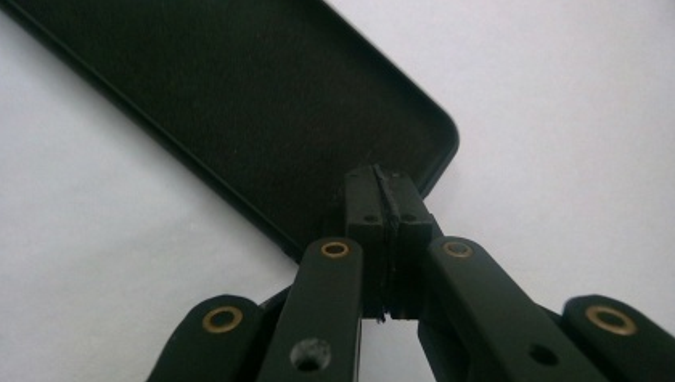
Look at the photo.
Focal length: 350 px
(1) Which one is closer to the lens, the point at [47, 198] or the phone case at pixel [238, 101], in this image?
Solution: point at [47, 198]
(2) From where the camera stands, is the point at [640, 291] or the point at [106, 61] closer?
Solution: point at [106, 61]
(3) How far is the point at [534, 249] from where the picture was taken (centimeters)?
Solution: 13.8
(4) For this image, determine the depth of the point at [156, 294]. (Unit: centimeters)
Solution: 9.6
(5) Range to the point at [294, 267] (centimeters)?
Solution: 10.7
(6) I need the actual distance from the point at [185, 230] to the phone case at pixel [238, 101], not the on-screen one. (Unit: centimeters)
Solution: 4.6
